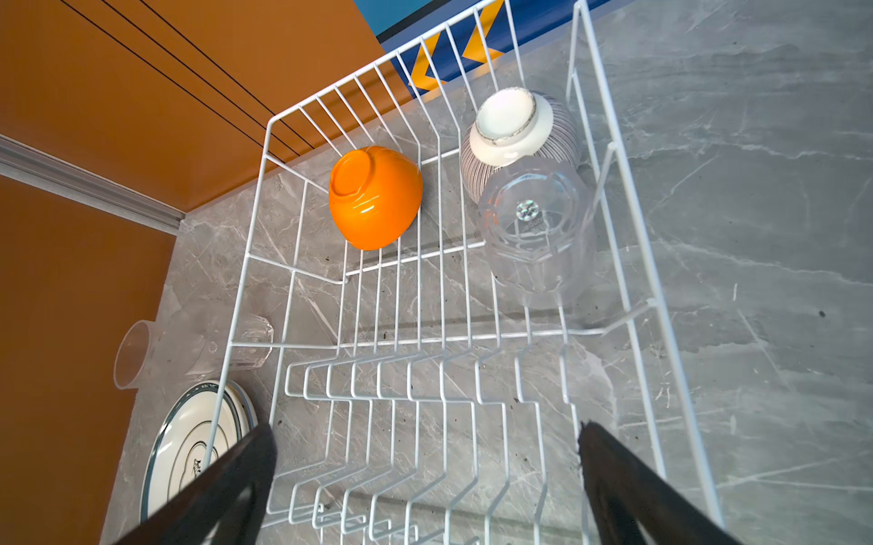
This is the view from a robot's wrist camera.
Is the dish rack at (425, 339) still farther away than 400 millimetres along the line the tool tip is pointing? (Y/N)
Answer:
N.
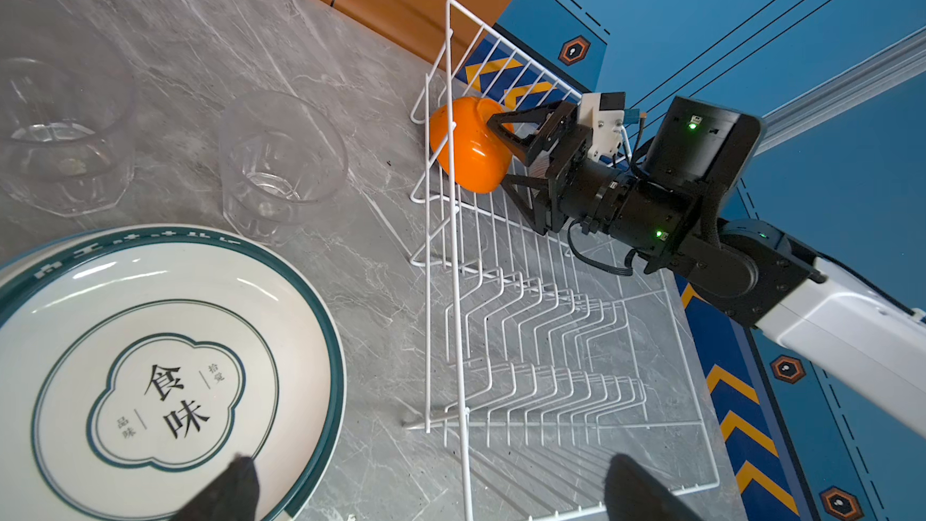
Is the teal-rimmed plate at (46, 300) still farther away than 260 millimetres along the line the tool tip is pointing? (Y/N)
Answer:
N.
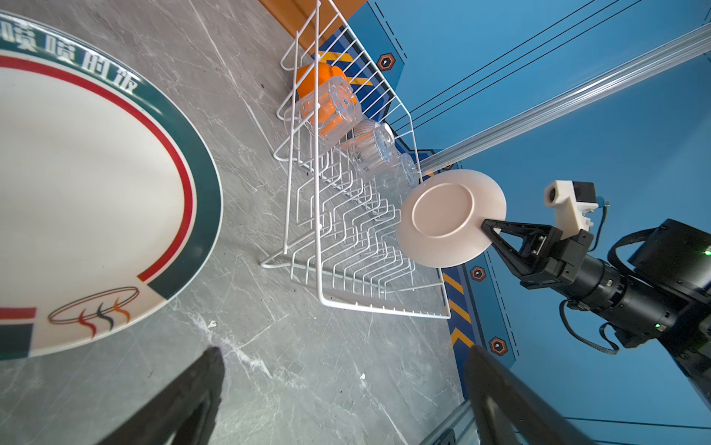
Is the teal plate at (203, 193) still farther away than 100 millimetres along the line the tool tip is pointing? (Y/N)
Answer:
Y.
